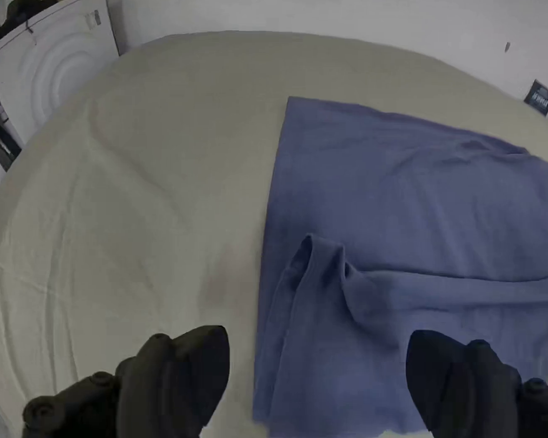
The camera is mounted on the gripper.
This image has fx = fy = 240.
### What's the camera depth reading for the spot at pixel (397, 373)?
0.135m

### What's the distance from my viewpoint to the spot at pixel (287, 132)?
0.274m

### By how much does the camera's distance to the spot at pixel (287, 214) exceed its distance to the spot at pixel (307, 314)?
0.048m

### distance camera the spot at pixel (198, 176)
0.244m

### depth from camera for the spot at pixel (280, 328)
0.159m

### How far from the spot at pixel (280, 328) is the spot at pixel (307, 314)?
0.023m

